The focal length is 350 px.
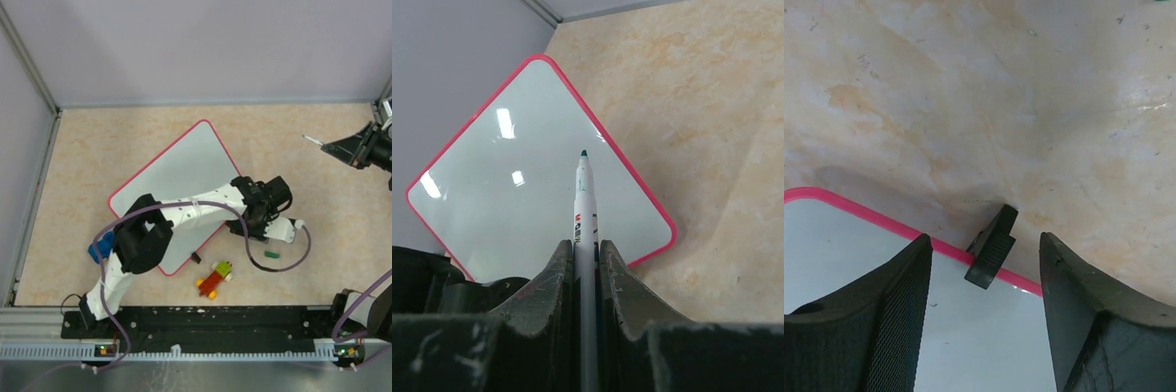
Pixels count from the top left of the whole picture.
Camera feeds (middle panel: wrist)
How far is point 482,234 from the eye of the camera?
0.532 m

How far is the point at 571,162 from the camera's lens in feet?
1.425

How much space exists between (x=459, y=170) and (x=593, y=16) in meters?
0.557

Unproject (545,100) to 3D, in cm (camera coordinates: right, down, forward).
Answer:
(-4.9, -11.1, 41.4)

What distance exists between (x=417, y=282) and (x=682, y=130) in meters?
0.398

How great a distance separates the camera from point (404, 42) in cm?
81.5

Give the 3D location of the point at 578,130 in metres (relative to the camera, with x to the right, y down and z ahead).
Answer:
(-0.011, -0.077, 0.414)

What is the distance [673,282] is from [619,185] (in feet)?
0.463

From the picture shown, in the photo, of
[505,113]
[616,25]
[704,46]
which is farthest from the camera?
[616,25]

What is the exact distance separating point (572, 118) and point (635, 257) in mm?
191

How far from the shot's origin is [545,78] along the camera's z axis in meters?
0.402

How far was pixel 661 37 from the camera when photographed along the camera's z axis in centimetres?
62.7

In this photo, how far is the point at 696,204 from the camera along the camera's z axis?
0.456 m

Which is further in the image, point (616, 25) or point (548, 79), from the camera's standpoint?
point (616, 25)

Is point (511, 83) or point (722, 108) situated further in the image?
point (722, 108)

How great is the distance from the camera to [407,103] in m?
0.850

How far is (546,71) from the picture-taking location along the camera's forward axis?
1.308 feet

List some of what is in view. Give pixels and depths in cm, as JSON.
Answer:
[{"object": "uncapped green-tipped marker", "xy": [583, 196], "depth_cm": 16.0}]
